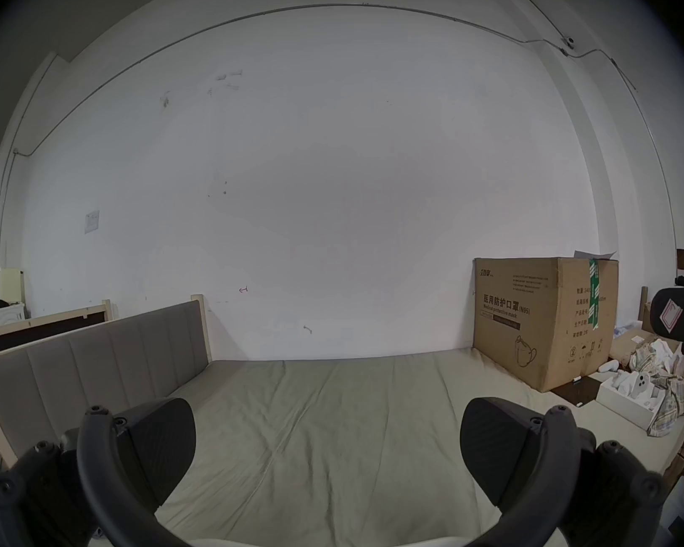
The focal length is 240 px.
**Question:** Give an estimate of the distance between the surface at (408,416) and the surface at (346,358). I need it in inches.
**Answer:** 23.0 in.

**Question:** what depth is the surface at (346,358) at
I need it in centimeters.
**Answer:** 119.9 cm.

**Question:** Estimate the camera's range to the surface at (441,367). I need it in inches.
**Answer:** 38.8 in.

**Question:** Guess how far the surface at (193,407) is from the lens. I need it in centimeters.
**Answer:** 66.8 cm.

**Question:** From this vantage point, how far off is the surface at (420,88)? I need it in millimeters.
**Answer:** 1178 mm.

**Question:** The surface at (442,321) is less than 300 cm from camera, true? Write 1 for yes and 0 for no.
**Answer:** 1

